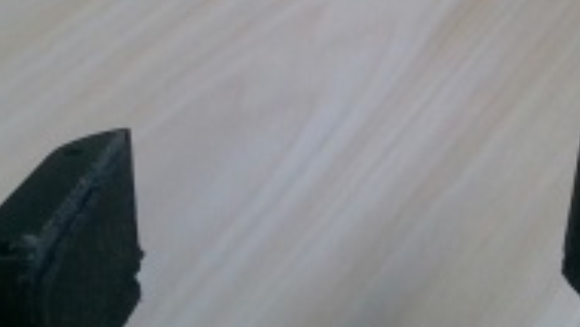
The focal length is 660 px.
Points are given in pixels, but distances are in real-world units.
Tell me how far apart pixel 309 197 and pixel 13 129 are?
0.295ft

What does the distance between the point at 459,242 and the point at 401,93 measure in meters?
0.051

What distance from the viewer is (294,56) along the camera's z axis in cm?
21.2

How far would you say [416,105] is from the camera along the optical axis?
0.204 meters

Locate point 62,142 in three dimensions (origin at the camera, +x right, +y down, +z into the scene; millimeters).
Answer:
(-67, -6, 195)

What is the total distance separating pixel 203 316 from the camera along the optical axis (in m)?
0.171

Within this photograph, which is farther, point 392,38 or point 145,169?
point 392,38

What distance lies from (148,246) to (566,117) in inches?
5.14

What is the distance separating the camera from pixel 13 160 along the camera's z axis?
0.192 meters

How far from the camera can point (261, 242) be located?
181mm

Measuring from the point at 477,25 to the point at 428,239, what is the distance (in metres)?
0.081

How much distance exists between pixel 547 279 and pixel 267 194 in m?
0.079

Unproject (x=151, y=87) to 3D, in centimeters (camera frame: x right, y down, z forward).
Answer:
(-4.3, -2.4, 20.5)

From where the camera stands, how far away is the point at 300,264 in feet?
0.585

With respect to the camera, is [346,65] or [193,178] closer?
[193,178]

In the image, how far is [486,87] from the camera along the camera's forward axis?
207 millimetres

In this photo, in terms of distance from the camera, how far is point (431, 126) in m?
0.200

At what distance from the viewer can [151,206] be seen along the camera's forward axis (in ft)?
0.609

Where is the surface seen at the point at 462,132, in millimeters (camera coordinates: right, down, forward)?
(52, -9, 199)

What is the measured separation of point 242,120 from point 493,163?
75 mm
